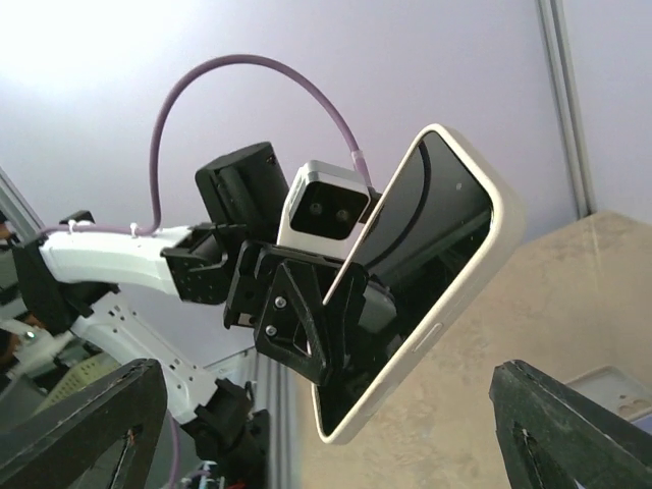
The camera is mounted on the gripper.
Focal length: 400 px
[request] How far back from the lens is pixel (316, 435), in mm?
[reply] 605mm
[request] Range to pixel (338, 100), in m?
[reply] 0.724m
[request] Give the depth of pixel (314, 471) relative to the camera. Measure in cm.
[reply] 55.1cm
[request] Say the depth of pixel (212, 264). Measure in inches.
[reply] 14.1in
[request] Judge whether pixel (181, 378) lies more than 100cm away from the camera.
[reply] no
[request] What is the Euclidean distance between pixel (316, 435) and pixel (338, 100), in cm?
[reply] 56.6cm
